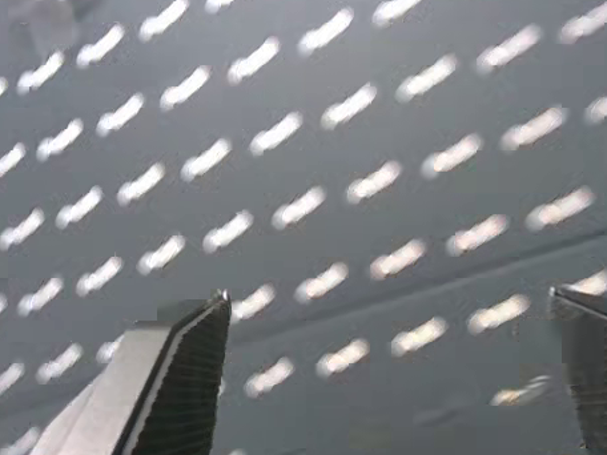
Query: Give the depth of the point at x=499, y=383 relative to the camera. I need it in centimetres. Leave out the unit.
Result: 14.9
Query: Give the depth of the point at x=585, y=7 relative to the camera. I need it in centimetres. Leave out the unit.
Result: 14.9
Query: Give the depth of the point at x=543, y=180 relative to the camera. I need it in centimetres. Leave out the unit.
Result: 15.0
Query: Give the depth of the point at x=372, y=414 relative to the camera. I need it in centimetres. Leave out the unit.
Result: 15.8
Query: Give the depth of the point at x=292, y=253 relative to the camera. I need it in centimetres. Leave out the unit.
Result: 16.9
